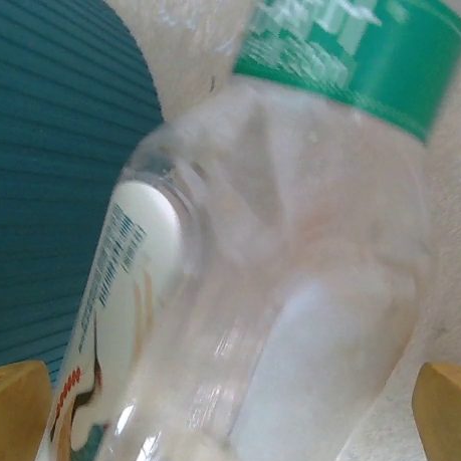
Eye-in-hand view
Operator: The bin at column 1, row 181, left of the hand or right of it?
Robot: Left.
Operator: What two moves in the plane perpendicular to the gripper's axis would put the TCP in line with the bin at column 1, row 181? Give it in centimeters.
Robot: Left 5.0 cm, up 4.6 cm.
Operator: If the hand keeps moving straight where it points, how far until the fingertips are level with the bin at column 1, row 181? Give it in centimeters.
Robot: 1.2 cm.
